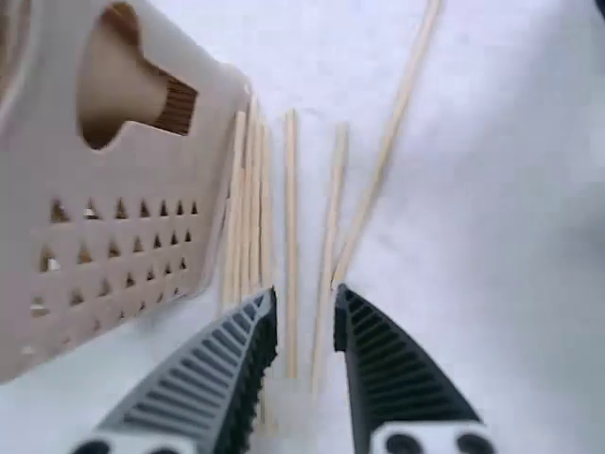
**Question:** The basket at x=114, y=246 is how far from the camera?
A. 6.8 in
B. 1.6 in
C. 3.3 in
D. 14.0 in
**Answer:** A.

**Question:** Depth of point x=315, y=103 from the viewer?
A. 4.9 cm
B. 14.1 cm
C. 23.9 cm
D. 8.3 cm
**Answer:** C.

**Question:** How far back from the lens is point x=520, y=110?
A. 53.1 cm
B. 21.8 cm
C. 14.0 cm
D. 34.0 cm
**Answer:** B.

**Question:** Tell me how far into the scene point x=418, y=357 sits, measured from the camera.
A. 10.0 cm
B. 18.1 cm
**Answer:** A.

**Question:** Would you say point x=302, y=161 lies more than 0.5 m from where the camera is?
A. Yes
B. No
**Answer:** B.

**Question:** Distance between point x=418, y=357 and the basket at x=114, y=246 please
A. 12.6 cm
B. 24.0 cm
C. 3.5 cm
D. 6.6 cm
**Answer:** A.

